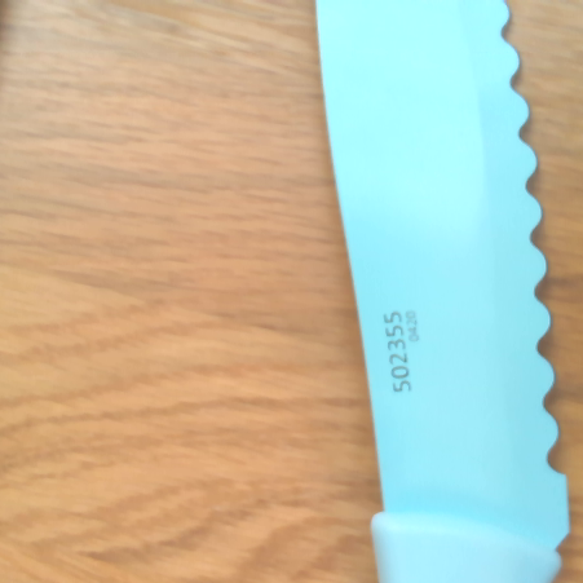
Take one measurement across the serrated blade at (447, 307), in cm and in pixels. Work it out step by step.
Actual span ≈ 3.2 cm
Edge pixels: (360, 317), (537, 297)
Apparent span = √((537 - 360)² + (317 - 297)²) = 178 px
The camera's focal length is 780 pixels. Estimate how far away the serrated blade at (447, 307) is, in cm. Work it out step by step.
Distance from the camera = focal length · actual span / apparent span = 780 · 3.2 / 178 = 14.0 cm
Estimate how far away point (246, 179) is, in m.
0.150
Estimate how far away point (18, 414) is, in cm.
14.7
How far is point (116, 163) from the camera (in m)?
0.150
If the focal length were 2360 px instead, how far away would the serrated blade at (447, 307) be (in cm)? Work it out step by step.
Distance from the camera = focal length · actual span / apparent span = 2360 · 3.2 / 178 = 42.4 cm
